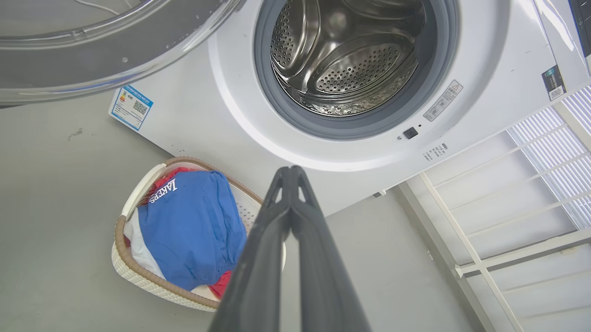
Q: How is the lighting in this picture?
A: Bright, slightly hazy and washed out.
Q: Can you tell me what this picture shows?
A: A gripper points down toward a basket of clothes on a grey floor, next to a white front-loading washing machine with its door open.
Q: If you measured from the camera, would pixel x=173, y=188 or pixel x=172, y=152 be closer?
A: Pixel x=173, y=188.
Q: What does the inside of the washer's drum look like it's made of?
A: It looks like shiny metal with small holes in it.
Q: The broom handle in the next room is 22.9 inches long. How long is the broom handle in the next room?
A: The broom handle is 22.9 inches long.
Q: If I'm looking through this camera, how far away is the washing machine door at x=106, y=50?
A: About 0.227 m.
